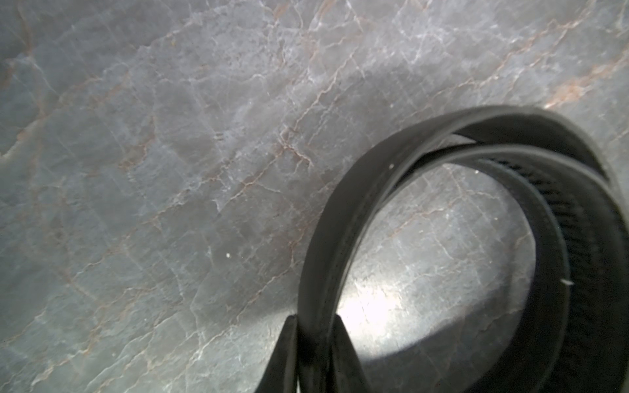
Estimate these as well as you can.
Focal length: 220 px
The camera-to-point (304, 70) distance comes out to 0.107 m.
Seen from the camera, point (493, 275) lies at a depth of 0.125 m.
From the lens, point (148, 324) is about 0.107 m away.
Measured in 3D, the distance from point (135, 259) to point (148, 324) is 0.030 m.
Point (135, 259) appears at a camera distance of 0.104 m.
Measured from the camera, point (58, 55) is 0.095 m away.
